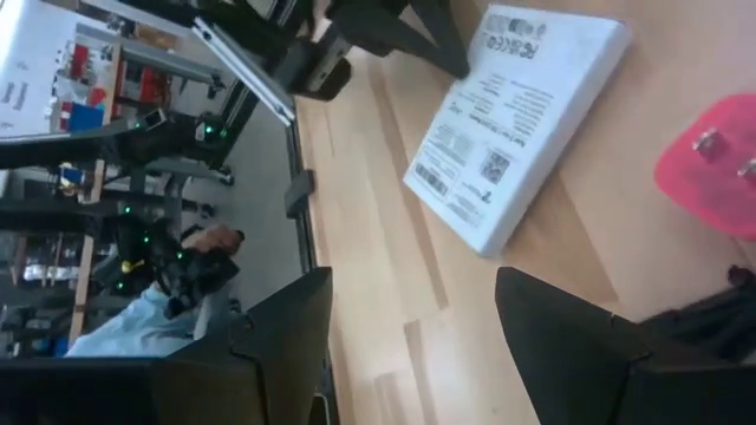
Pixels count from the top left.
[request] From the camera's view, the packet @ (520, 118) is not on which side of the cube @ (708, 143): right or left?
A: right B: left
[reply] A
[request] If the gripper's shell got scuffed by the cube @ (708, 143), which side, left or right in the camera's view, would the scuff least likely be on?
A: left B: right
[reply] A
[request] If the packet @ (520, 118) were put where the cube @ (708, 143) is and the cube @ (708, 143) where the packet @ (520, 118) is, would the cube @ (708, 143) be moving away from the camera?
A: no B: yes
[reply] B
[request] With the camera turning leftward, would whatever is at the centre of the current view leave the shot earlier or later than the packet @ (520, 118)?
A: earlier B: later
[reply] B
